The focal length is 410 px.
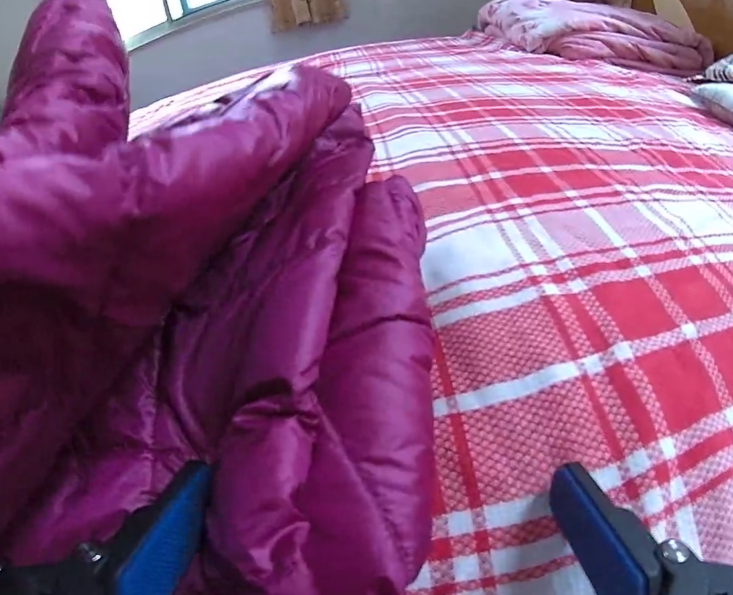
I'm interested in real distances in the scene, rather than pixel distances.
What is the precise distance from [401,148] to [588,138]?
0.557 ft

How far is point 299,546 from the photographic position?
8.1 centimetres

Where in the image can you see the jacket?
(162, 296)

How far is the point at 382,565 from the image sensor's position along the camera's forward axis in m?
0.076

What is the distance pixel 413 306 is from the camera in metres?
0.122

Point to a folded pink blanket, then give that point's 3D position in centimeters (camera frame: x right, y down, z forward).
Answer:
[593,37], at (47.8, -59.0, 65.2)

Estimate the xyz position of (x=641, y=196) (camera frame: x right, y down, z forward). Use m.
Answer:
(0.181, -0.074, 0.222)

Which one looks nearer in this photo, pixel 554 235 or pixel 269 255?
pixel 269 255

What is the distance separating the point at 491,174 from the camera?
263 mm

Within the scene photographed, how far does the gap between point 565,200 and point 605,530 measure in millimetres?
203

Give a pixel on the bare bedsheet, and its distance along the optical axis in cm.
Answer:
(660,296), 15.0 cm

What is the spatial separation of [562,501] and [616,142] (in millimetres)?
340

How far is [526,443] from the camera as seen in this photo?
11.5 centimetres

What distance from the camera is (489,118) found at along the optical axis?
1.198ft

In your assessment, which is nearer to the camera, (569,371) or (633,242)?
(569,371)

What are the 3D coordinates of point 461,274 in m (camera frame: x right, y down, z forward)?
(0.043, -0.011, 0.183)

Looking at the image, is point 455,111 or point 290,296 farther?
point 455,111

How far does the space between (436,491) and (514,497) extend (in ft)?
0.078

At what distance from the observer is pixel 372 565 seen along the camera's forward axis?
76mm

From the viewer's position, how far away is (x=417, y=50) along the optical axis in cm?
85.1
